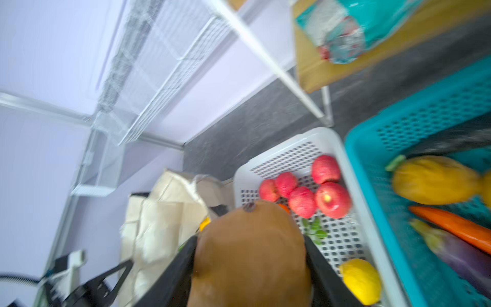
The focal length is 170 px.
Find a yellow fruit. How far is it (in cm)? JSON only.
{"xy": [432, 179], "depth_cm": 23.6}
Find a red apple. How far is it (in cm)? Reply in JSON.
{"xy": [333, 199], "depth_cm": 31.5}
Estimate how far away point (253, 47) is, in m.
0.204
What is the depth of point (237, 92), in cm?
66.6
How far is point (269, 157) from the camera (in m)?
0.387
